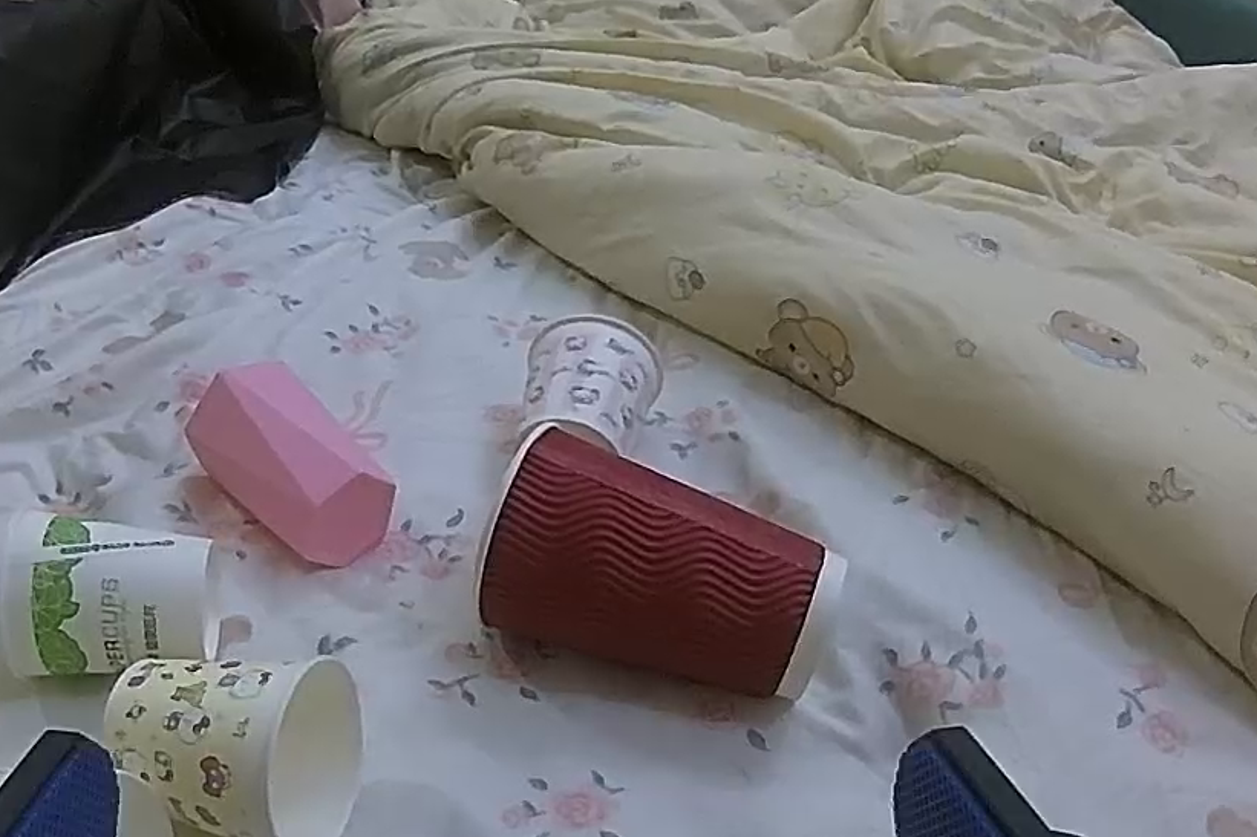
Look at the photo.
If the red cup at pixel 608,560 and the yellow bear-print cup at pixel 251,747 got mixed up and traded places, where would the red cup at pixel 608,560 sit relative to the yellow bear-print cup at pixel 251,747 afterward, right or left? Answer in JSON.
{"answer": "left"}
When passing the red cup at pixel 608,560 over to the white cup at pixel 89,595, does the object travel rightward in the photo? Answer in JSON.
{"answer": "no"}
